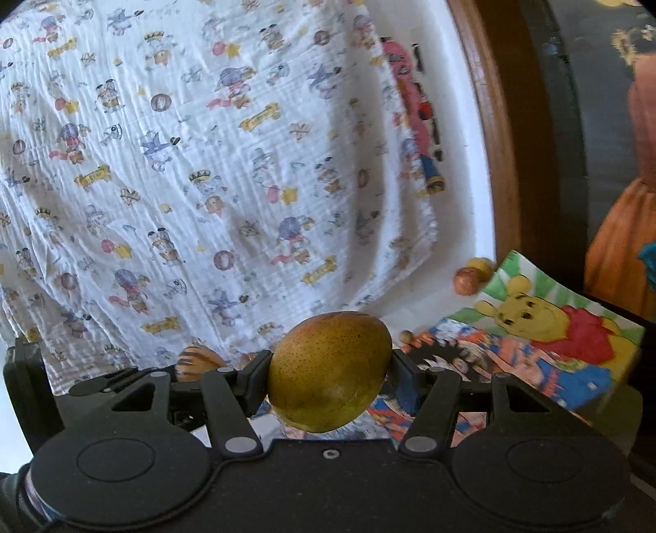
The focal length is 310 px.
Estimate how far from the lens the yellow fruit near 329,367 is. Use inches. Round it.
~4 inches
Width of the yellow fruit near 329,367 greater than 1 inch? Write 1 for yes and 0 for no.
1
